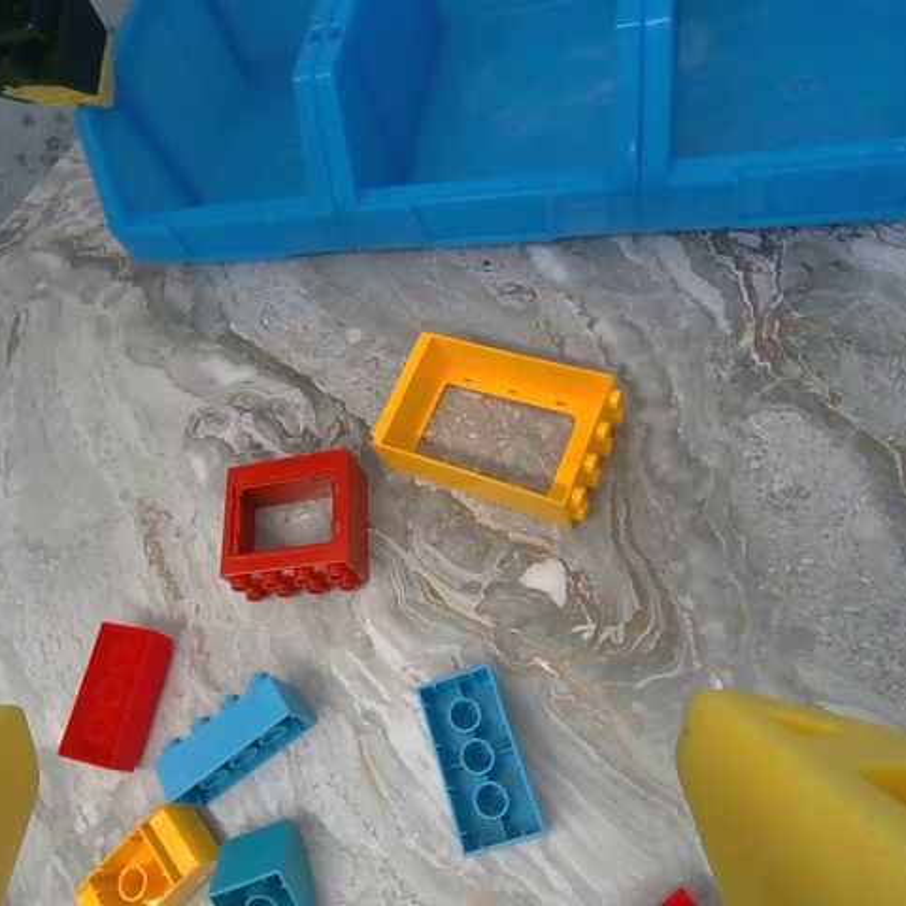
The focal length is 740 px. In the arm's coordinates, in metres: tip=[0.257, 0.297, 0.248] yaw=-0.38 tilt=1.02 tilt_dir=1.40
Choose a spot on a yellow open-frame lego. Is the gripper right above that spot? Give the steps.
Yellow open-frame lego: at (444, 363)
Where the gripper would land: (554, 839)
Gap right in the picture ~ -0.018 m
Gap up in the picture ~ 0.217 m
Picture right, in the arm's axes = (cos(yaw), sin(yaw)) = (cos(-0.38), sin(-0.38)) = (0.929, -0.371)
Picture up, in the arm's axes = (-sin(yaw), cos(yaw)) = (0.371, 0.929)
Move = gap right * picture right + gap up * picture up = -0.018 * (0.929, -0.371) + 0.217 * (0.371, 0.929) = (0.064, 0.208) m
Target = tip + move = (0.257, 0.297) + (0.064, 0.208) = (0.321, 0.505) m
Length of the move = sqrt(0.064**2 + 0.208**2) = 0.218 m
Lined up (within 0.02 m)? 0.218 >= 0.02, so no
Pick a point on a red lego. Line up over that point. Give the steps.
Red lego: at (331, 472)
Where the gripper would land: (554, 839)
Gap right in the picture ~ -0.075 m
Gap up in the picture ~ 0.156 m
Picture right, in the arm's axes = (cos(yaw), sin(yaw)) = (cos(-0.38), sin(-0.38)) = (0.929, -0.371)
Picture up, in the arm's axes = (-sin(yaw), cos(yaw)) = (0.371, 0.929)
Move = gap right * picture right + gap up * picture up = -0.075 * (0.929, -0.371) + 0.156 * (0.371, 0.929) = (-0.012, 0.173) m
Target = tip + move = (0.257, 0.297) + (-0.012, 0.173) = (0.245, 0.470) m
Length of the move = sqrt((-0.012)**2 + 0.173**2) = 0.173 m
Lined up already (within 0.02 m)? 0.173 >= 0.02, so no
